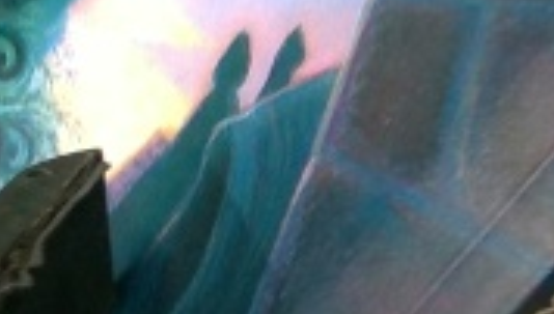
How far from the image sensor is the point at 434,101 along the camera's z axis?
0.087 metres

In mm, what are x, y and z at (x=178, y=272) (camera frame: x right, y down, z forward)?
(-13, 16, 94)

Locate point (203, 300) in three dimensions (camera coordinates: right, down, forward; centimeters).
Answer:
(-1.0, 1.9, 9.0)

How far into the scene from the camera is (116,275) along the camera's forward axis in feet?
0.321

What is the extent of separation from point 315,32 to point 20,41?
0.067 metres

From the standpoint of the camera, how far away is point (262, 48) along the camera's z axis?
109 millimetres

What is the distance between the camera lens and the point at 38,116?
12.8cm

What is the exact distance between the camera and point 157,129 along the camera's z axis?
0.112 meters

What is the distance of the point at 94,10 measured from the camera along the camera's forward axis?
0.433 ft

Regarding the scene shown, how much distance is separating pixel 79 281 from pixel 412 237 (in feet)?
0.136

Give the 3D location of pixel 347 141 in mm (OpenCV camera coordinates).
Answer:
(9, -2, 91)

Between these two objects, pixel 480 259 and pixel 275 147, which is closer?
pixel 480 259

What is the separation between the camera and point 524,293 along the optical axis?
71 millimetres

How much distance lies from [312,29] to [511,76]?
33 mm

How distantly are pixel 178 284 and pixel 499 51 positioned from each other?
5.3 cm

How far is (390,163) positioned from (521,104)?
1.8cm

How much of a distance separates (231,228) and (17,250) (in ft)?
0.095

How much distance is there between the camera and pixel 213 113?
10.7 centimetres

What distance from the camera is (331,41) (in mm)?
101
